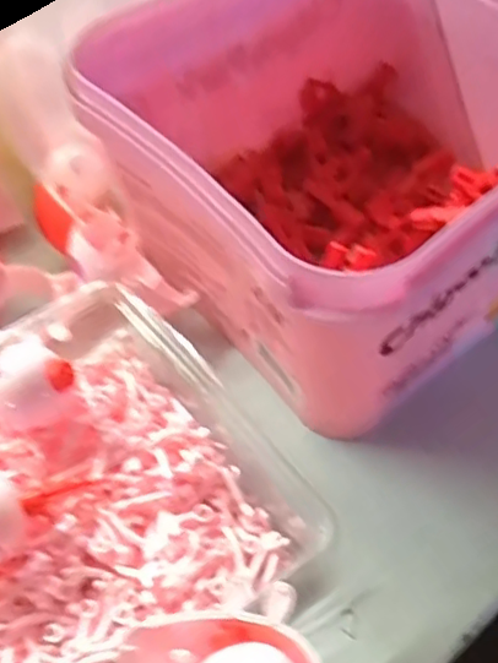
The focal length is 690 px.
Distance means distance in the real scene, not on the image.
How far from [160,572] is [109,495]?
44mm

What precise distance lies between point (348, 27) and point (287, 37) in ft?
0.153

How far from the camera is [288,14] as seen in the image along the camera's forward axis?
0.387 m

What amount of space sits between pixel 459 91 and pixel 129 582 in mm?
300

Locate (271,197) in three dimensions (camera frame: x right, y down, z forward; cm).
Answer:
(1.3, -6.7, 38.8)

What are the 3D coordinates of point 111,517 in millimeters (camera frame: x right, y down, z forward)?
(-55, 75, 268)

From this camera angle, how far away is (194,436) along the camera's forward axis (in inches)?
11.27

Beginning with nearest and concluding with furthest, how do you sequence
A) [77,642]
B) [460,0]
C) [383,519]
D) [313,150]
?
1. [77,642]
2. [383,519]
3. [460,0]
4. [313,150]

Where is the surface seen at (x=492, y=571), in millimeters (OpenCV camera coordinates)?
(101, 100, 269)

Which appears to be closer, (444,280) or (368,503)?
(444,280)

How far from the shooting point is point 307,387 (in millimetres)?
297

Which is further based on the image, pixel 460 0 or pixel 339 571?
pixel 460 0

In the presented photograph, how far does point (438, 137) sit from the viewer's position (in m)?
0.411

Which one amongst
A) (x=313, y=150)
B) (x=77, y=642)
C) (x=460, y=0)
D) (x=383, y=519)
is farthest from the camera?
(x=313, y=150)

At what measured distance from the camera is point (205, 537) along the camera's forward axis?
0.267 meters

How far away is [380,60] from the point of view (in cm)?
42.8

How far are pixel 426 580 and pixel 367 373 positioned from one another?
0.295 feet

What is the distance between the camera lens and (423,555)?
277 millimetres

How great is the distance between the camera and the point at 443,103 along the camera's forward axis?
400 millimetres

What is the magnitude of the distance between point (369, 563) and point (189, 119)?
24.0cm

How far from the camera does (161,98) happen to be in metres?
0.368

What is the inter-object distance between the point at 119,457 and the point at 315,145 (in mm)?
219

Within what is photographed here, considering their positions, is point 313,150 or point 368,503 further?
point 313,150
